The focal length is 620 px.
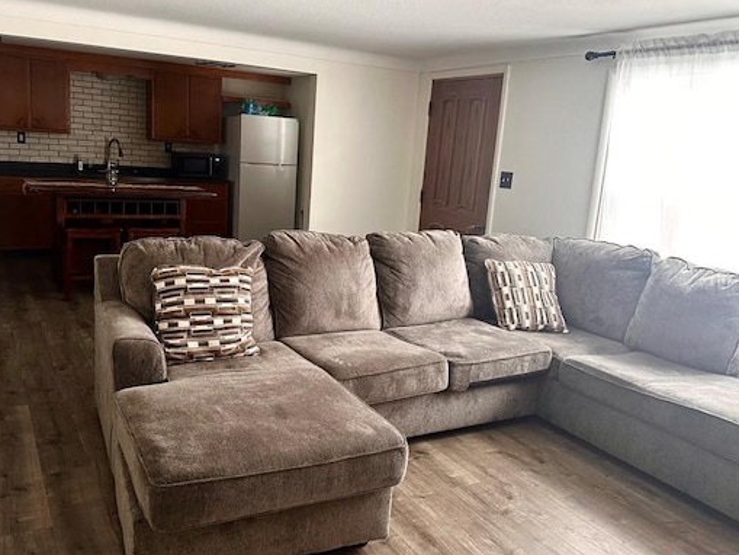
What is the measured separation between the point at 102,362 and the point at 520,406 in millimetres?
2076

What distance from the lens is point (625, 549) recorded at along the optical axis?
2315 mm

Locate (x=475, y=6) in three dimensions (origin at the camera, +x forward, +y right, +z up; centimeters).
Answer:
(360, 60, 155)

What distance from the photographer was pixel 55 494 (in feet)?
7.59

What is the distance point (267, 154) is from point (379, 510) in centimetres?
462

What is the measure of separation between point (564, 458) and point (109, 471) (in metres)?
2.04

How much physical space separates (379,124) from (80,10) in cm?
281

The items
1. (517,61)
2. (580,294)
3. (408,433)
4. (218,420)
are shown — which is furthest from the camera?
(517,61)

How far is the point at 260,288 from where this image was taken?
298cm

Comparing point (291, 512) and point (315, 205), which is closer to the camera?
point (291, 512)

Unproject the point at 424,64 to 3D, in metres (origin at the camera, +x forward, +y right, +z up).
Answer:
(6.06, 0.53, 2.05)

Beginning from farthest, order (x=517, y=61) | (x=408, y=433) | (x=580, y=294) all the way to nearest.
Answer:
(x=517, y=61) → (x=580, y=294) → (x=408, y=433)

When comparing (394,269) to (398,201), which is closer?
(394,269)

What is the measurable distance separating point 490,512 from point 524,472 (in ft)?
1.36

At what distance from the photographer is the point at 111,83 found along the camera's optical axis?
661cm

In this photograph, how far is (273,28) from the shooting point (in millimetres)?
4772

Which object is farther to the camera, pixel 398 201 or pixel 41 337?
pixel 398 201

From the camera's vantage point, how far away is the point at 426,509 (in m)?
2.47

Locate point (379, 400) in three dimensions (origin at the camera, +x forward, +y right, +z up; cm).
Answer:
(277, 4, -54)

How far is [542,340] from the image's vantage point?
3400mm

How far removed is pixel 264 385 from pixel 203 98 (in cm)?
508

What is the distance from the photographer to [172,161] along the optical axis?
22.5ft

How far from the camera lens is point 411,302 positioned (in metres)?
3.42
